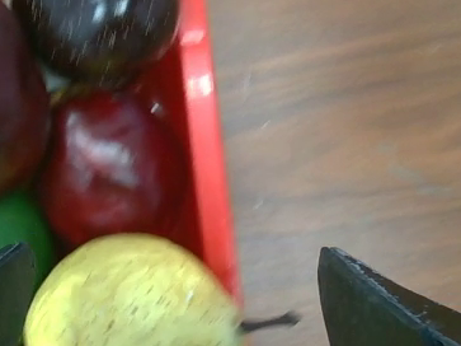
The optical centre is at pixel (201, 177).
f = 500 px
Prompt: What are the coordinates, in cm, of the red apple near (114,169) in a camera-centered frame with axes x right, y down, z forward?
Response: (-3.7, -0.3, 21.0)

